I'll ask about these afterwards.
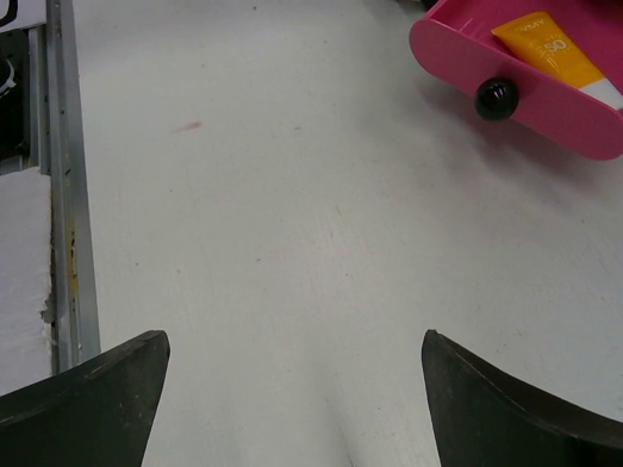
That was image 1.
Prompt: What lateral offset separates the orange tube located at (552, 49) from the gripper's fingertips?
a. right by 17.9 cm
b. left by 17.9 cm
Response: a

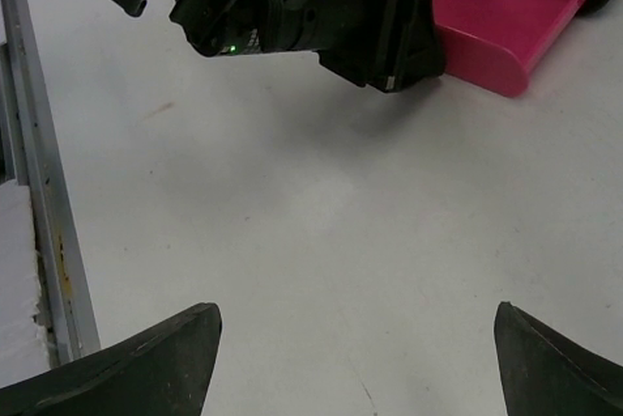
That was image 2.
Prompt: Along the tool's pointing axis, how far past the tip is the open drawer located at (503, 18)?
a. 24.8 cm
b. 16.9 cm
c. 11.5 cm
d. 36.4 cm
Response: d

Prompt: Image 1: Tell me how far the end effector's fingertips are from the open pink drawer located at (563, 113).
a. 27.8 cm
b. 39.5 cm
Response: a

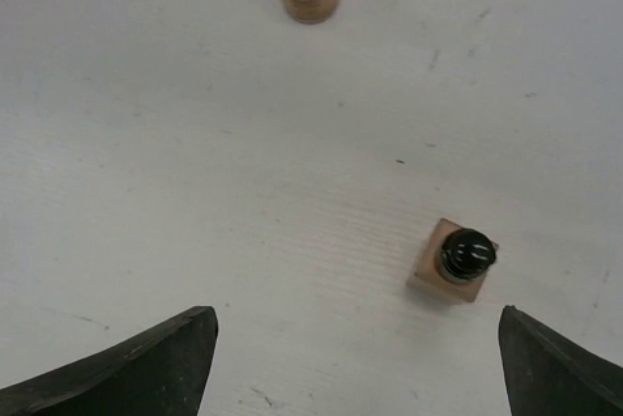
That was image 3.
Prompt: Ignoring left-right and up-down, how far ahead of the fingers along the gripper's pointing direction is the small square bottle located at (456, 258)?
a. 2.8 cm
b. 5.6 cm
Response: b

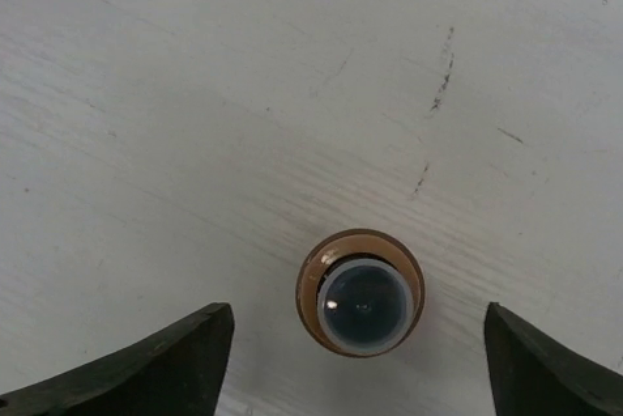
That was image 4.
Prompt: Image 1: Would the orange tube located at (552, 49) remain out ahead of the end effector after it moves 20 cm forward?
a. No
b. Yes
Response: b

